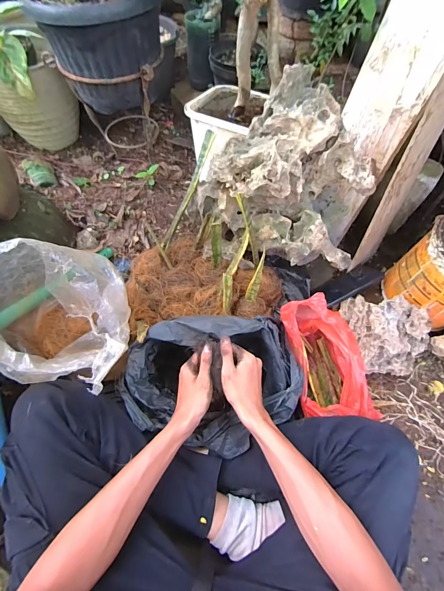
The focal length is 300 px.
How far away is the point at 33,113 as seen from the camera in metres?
0.824

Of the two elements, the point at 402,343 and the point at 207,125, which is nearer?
the point at 402,343

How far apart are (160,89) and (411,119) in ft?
2.813

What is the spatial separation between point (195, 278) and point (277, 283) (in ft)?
0.626

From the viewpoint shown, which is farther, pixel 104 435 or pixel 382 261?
pixel 382 261

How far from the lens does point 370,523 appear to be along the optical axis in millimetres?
423

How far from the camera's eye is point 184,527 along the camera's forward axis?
1.623 ft

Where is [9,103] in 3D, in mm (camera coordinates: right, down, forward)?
(-552, -500, 790)

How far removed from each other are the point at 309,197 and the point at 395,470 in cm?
49.4

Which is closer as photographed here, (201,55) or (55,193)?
(55,193)

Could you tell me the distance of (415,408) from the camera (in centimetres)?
62.9

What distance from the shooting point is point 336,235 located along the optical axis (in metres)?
0.777

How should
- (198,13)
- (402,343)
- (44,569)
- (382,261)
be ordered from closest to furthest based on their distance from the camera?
(44,569) → (402,343) → (382,261) → (198,13)

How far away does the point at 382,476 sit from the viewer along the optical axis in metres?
0.440

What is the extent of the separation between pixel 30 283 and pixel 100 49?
0.488 m

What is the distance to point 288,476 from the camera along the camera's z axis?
435 millimetres

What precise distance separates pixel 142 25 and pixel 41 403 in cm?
73.4

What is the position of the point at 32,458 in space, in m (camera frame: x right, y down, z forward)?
(-0.263, 0.226, 0.421)

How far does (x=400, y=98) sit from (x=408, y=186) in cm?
16.1

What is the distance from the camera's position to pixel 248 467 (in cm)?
54.5

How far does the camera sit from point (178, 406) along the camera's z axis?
50.1cm

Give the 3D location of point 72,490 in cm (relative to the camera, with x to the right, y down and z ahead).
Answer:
(-20.8, 27.1, 42.2)

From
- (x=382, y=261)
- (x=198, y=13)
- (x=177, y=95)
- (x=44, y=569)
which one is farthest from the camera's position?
(x=177, y=95)
